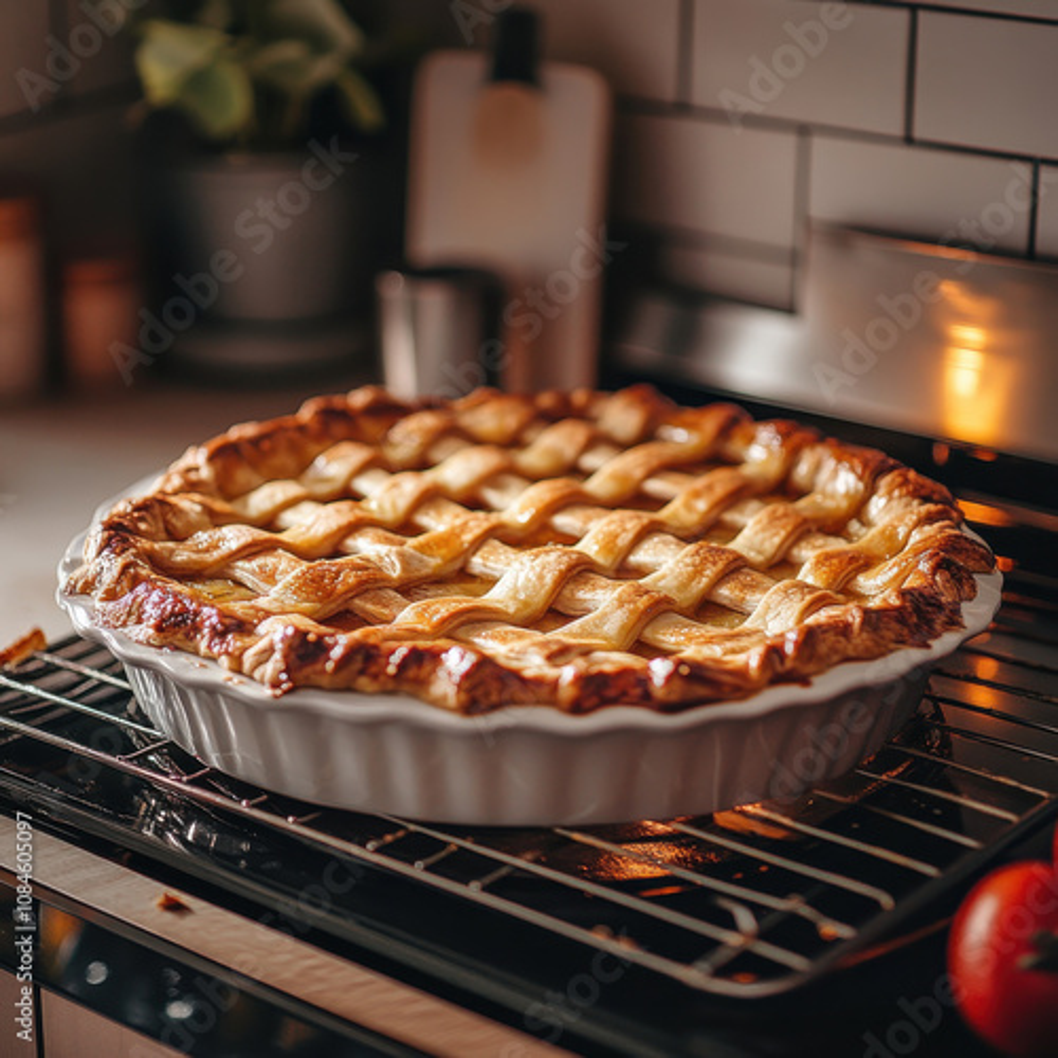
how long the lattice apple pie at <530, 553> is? 27.9 cm.
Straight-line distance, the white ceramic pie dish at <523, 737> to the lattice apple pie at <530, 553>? 9.3 cm.
